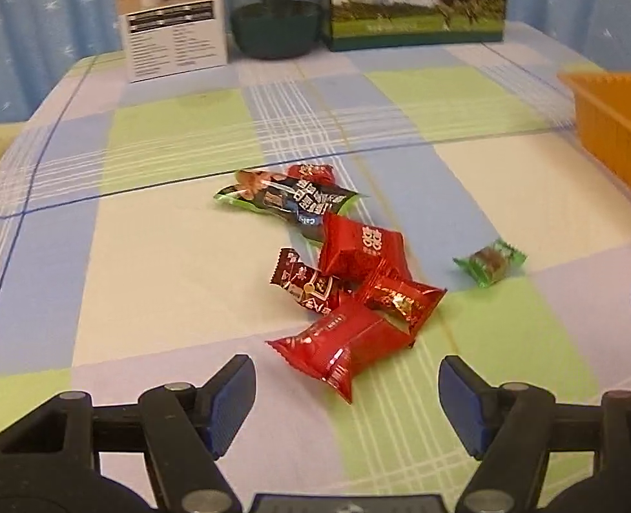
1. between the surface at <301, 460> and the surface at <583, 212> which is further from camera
My answer is the surface at <583, 212>.
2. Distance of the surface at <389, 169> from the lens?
About 39.3 cm.
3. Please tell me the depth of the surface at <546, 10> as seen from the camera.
It's roughly 77.5 cm from the lens.
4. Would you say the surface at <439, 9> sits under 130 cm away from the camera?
Yes.
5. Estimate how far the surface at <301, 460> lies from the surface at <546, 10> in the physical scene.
Around 92.2 cm.
